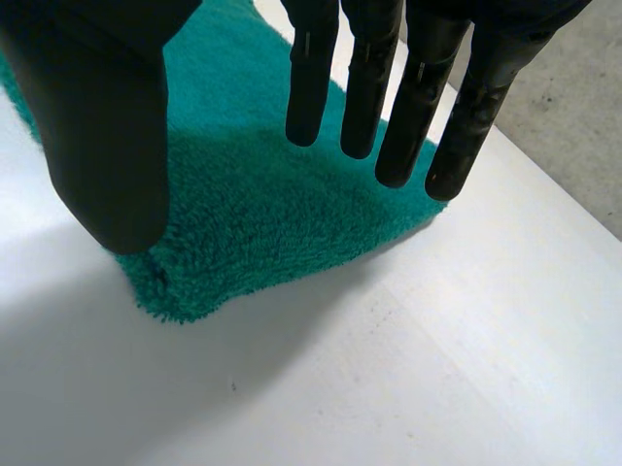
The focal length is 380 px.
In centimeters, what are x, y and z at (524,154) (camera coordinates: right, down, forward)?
(34.4, -11.9, 60.4)

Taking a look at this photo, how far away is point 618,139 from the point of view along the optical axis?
545mm

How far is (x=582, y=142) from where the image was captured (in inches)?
22.41

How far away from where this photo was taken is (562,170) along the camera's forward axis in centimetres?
59.5

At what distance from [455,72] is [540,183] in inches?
9.16

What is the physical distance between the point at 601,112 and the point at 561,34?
12.6 centimetres

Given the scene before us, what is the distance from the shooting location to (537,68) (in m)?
0.575

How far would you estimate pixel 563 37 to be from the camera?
548 millimetres

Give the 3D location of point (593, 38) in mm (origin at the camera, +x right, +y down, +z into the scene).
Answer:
(399, -268, 529)

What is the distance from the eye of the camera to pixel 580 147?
22.54 inches

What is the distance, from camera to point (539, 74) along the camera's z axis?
0.576 meters

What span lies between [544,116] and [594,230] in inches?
7.35

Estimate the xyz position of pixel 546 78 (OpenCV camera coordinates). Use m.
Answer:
(0.361, -0.229, 0.572)

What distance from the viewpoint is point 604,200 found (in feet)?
1.883

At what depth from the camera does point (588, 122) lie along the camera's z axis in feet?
1.833
